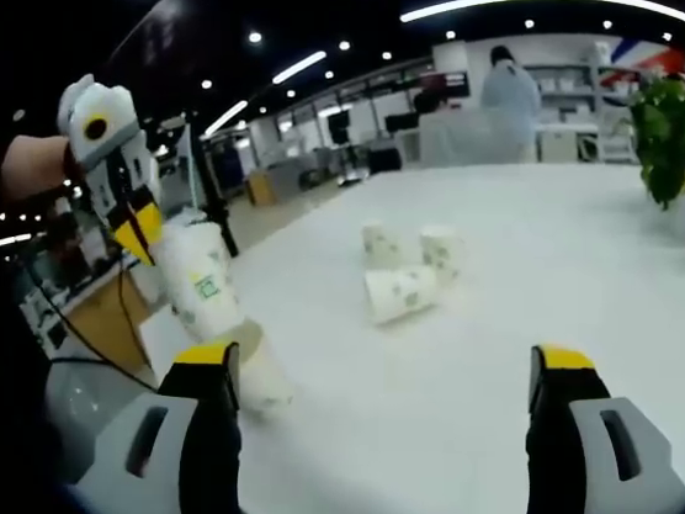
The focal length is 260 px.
So how far away from us is the paper cup at pixel [399, 292] in this picture? Answer in centimeters. Just the number.
29.2
Before I do anything, I need to know how wide the paper cup at pixel [399, 292] is. Answer in centimeters. Just the number.
5.5
